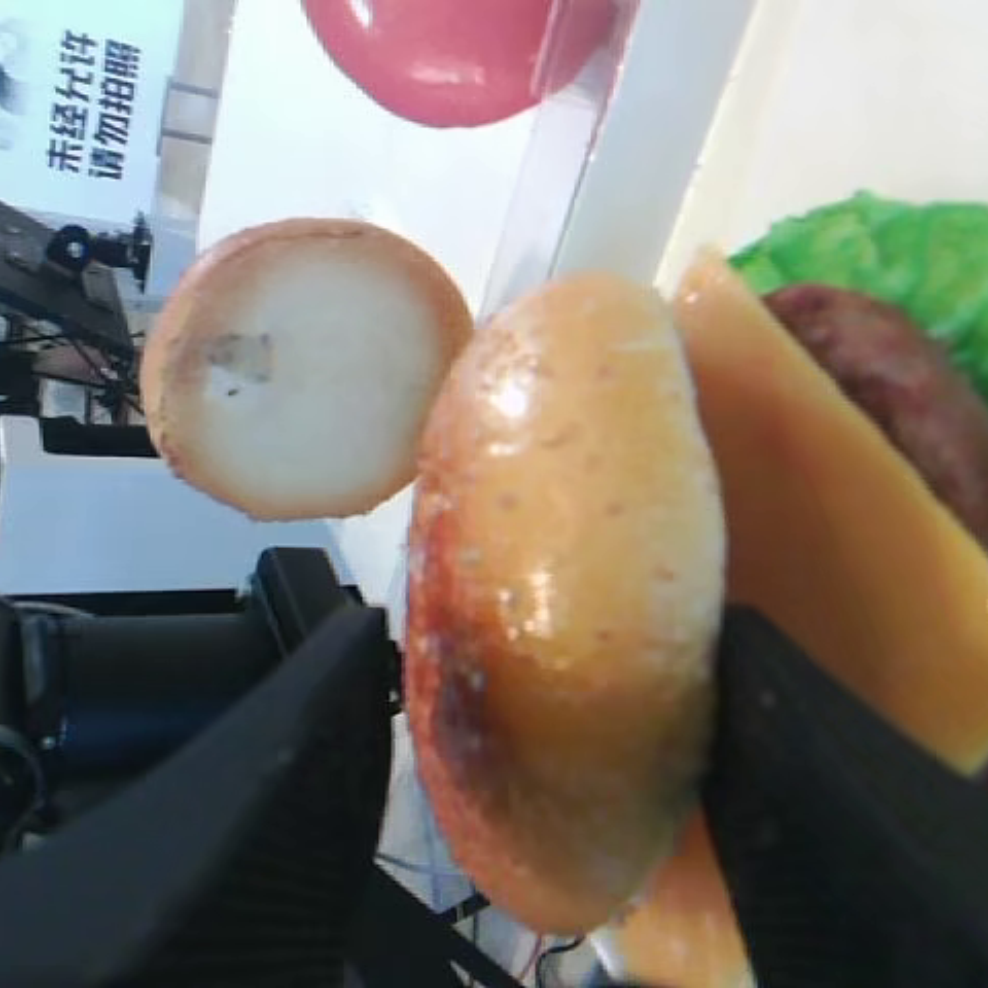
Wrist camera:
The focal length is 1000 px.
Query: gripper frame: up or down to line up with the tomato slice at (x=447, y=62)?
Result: up
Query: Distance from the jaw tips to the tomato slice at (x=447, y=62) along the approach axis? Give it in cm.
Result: 15.7 centimetres
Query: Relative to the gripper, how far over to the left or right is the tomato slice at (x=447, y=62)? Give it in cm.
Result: 2.3 centimetres to the left
